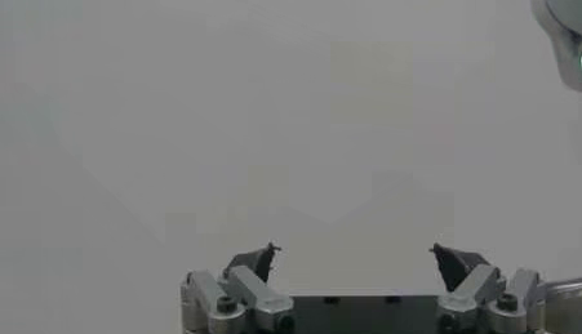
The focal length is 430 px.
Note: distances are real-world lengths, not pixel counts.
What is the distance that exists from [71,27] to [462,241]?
51.5cm

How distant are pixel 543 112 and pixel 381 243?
24.3 cm

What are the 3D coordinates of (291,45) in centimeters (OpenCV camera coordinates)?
(0.1, -13.7, 47.9)

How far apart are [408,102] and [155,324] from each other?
381 mm

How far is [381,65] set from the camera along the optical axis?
1.546 ft

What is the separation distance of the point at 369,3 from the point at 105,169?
13.95 inches

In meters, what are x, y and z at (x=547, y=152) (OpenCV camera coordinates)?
(0.300, -0.016, 0.467)

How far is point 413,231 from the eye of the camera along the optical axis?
47.9cm

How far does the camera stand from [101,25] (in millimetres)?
504

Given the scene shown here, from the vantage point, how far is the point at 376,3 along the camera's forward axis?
46.9 centimetres

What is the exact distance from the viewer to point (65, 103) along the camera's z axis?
0.509 meters

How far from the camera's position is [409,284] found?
48.3 cm

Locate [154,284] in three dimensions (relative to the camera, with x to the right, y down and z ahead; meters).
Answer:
(-0.152, 0.132, 0.497)

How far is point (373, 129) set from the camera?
47.5 centimetres

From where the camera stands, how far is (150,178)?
0.496 meters

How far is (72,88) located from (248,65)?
0.670 ft

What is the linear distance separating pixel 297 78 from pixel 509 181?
10.71 inches

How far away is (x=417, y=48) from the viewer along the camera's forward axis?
0.468 m
